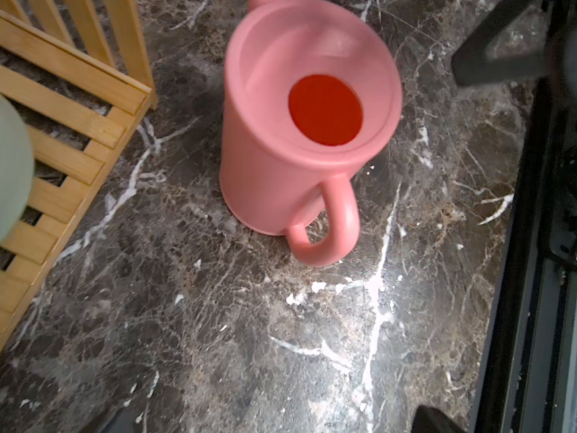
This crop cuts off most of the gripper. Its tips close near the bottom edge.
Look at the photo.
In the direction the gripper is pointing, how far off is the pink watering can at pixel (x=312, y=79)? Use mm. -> 115 mm
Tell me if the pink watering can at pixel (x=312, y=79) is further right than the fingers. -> yes
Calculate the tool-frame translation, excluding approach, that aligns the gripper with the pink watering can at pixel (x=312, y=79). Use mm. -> 22 mm to the right, then 91 mm up
